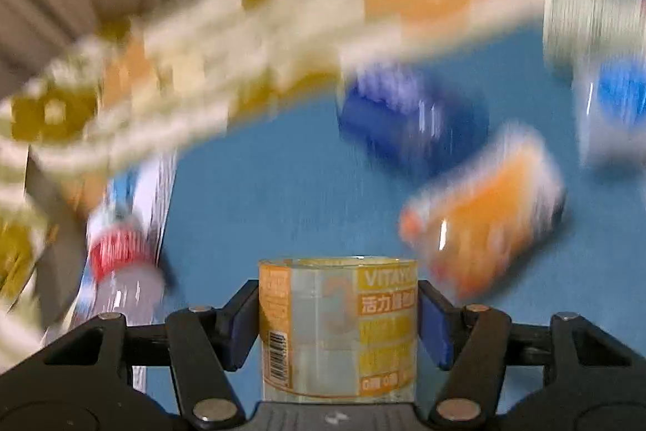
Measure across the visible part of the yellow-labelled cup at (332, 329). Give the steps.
Real size ≈ 4.7 cm
Edges: (259, 329), (417, 329)
Size in the image = 417 - 259 = 158 px
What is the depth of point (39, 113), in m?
1.026
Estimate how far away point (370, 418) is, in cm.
5.6
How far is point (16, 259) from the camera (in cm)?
84.4
